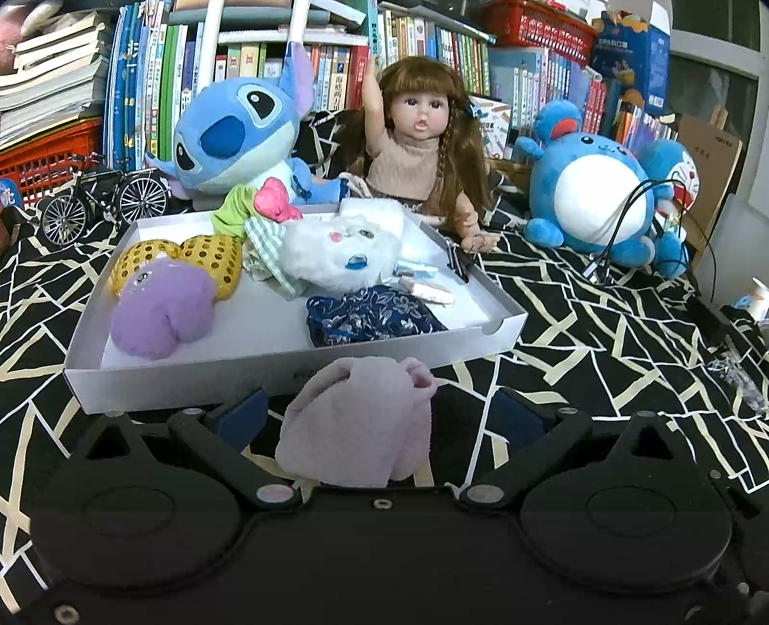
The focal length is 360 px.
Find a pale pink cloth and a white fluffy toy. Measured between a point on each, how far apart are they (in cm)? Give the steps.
Pale pink cloth: at (356, 428), depth ≈ 12.5 cm
White fluffy toy: at (342, 255), depth ≈ 22.8 cm
Gap across the image ≈ 7.8 cm
Depth gap = 22.8 - 12.5 = 10.3 cm
Total distance = √(gap across the image² + depth gap²) = √(7.8² + 10.3²) = 12.9 cm
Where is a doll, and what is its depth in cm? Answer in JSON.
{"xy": [415, 133], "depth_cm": 38.1}
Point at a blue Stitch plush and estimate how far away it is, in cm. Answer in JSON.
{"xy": [236, 135], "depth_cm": 30.4}
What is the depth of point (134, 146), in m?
0.35
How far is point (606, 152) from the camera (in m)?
0.41
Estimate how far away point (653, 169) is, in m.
0.46
